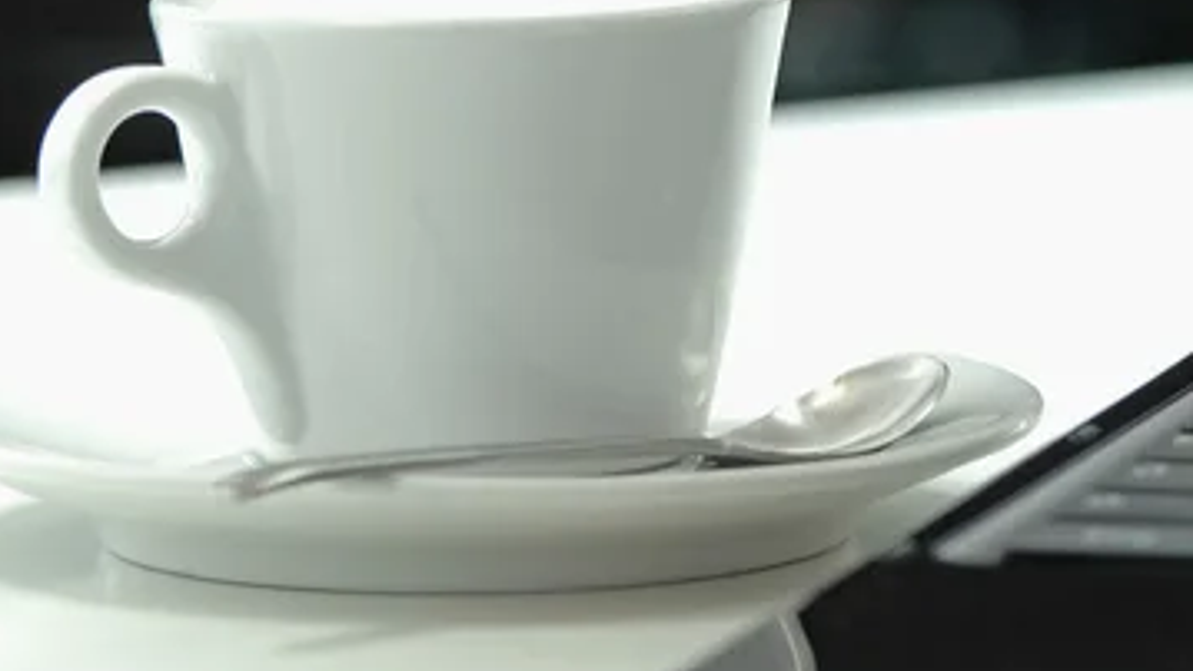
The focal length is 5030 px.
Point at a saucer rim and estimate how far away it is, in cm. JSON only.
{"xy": [536, 489], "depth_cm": 64.5}
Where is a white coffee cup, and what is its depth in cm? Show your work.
Pixel: (453, 187)
Opposite edges: (48, 194), (752, 174)
Size in pixels = √((752 − 48)² + (194 − 174)²) = 704 px
Physical size ≈ 9.7 cm
Distance = focal length × physical size ÷ size in pixels = 5030 × 9.7 ÷ 704 = 69.3 cm
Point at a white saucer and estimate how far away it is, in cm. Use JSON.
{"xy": [483, 513], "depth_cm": 64.9}
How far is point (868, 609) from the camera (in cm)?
57.7
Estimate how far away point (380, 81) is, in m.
0.682
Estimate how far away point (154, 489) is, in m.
0.658
